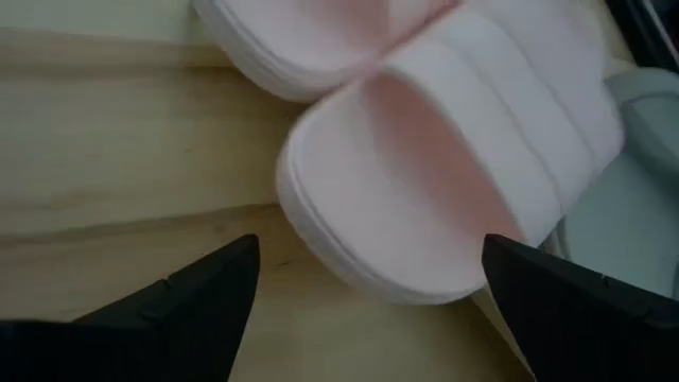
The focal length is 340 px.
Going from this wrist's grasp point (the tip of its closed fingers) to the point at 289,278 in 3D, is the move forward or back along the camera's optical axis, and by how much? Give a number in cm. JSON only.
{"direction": "forward", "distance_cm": 4.9}

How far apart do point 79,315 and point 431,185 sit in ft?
0.44

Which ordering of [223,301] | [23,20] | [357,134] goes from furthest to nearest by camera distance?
[23,20] → [357,134] → [223,301]

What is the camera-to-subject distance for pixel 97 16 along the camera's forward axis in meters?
0.15

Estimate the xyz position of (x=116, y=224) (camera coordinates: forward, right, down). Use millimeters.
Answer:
(136, -90, 12)

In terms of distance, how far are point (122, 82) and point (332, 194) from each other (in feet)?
0.38

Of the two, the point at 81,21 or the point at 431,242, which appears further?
the point at 81,21

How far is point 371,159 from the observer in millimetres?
118

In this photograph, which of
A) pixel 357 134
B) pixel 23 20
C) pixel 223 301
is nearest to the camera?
pixel 223 301

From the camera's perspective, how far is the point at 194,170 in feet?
0.51

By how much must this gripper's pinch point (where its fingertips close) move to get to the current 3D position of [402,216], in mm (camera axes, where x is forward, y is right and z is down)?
(8, 11, -11)

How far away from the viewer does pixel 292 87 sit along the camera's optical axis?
0.12 metres

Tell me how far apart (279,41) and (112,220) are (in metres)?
0.10

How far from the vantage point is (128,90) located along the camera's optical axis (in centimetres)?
15.2

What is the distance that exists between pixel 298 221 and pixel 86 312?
0.291ft

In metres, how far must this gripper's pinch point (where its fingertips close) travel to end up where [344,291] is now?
0.07

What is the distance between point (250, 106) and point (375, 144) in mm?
83

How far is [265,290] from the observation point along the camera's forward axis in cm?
15.3

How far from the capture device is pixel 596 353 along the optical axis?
0.214ft

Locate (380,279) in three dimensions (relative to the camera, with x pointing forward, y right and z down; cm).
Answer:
(10.8, 1.2, 2.7)

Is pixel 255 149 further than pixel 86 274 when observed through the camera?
Yes

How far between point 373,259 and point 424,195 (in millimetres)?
33

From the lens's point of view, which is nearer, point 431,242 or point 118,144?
point 431,242

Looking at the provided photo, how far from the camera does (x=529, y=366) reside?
0.09 meters

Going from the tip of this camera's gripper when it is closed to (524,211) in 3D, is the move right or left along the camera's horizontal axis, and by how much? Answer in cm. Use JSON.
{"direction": "right", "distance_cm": 5.5}

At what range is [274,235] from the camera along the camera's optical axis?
0.528 feet

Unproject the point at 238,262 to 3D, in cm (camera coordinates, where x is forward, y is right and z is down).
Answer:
(8.6, -2.6, 1.7)
